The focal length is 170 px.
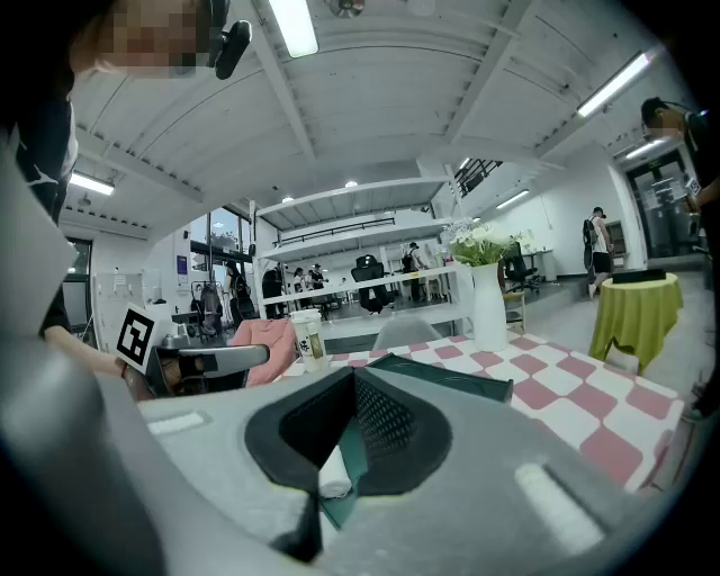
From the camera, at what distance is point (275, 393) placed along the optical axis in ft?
0.202

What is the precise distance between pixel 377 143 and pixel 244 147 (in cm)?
170.2

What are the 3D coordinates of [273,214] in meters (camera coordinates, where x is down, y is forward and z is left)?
(-0.703, 1.529, 0.829)

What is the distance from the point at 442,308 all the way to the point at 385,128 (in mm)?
2308

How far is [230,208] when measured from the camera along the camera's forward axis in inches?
195.89

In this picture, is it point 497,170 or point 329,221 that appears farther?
point 497,170

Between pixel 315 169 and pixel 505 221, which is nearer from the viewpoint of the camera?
pixel 315 169

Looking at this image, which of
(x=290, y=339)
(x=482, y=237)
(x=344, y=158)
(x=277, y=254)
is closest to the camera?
(x=482, y=237)

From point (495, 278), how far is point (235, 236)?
282.32 inches

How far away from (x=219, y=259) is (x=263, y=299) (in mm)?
5115

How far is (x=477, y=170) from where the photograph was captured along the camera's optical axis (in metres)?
3.415

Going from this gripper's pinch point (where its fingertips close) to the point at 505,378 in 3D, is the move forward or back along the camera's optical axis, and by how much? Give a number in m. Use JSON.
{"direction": "forward", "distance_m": 0.152}

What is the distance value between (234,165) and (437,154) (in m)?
2.783

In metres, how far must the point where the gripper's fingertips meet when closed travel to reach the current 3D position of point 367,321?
1.632

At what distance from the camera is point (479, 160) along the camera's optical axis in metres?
3.127

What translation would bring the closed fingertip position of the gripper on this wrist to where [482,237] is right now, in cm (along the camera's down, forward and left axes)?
(-16.6, 24.3, -30.9)

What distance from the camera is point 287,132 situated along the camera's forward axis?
1496 mm

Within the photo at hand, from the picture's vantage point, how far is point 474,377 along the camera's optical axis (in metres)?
0.212

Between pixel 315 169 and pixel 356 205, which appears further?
pixel 315 169

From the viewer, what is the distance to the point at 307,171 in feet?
6.611

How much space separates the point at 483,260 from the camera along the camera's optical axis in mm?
379

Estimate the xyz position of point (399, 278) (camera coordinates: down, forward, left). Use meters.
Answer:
(-0.051, 1.366, -0.350)

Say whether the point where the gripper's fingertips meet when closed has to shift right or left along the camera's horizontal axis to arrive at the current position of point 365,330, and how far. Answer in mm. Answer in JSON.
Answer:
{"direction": "right", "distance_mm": 74}

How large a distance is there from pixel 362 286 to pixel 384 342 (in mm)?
663

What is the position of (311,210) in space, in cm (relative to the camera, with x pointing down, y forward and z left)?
(-77.4, 166.9, 48.3)

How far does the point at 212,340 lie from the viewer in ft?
11.820

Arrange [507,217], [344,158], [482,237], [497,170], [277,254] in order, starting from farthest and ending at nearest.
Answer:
1. [507,217]
2. [497,170]
3. [344,158]
4. [277,254]
5. [482,237]
